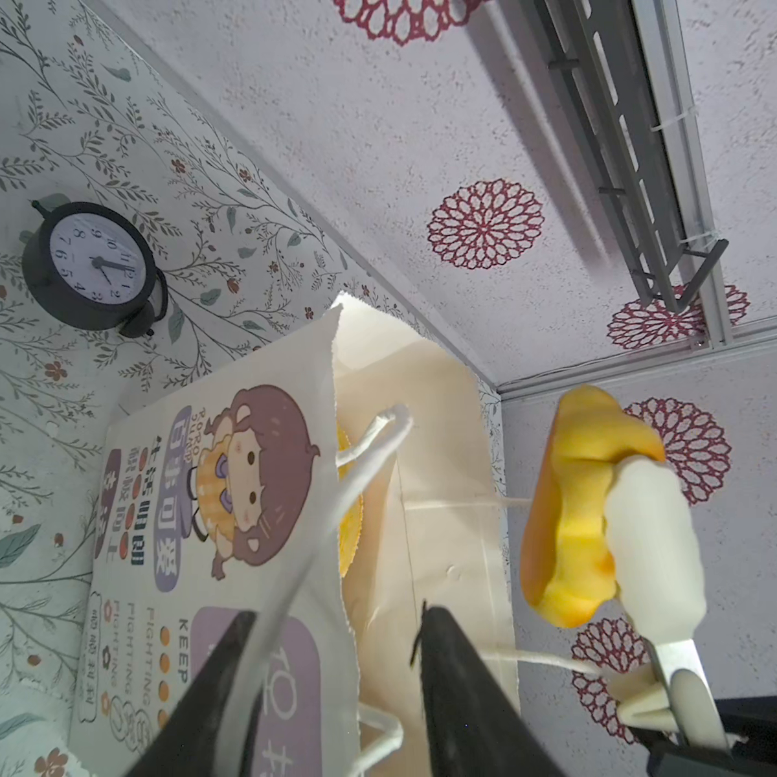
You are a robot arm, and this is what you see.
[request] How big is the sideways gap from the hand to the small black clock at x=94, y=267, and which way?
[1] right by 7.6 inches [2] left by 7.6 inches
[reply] [2] left by 7.6 inches
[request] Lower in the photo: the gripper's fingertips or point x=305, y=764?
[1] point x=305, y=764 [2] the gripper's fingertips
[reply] [1] point x=305, y=764
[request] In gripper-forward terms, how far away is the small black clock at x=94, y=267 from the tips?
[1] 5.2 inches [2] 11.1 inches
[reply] [2] 11.1 inches
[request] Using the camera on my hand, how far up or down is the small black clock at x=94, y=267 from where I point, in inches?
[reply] Up by 0.5 inches
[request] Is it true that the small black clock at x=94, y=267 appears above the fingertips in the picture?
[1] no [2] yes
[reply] [2] yes
